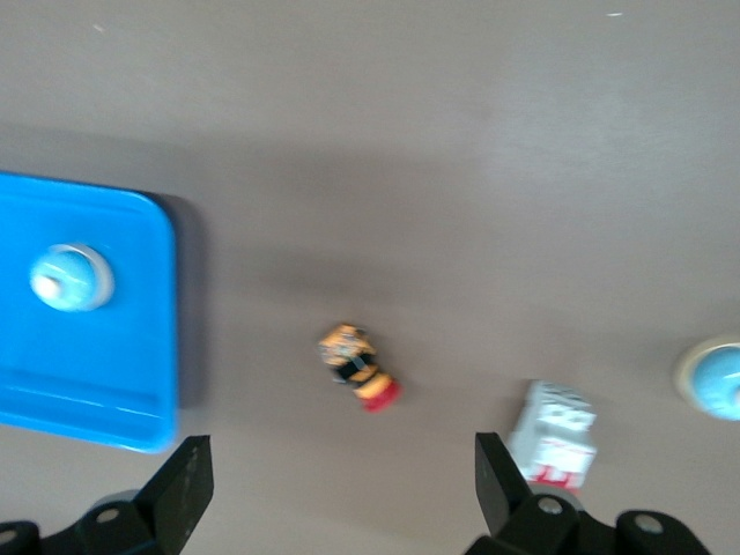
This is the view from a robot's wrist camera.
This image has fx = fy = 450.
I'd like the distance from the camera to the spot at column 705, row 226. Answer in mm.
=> The spot at column 705, row 226 sits about 342 mm away.
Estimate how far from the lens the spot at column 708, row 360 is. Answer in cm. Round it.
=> I'd estimate 35 cm.
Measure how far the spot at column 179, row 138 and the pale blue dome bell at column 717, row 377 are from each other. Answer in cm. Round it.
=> About 48 cm, straight-line.
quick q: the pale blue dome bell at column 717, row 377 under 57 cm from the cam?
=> Yes
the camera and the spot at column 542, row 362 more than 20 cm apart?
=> Yes
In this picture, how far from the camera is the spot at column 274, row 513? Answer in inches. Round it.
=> Its depth is about 19 in.
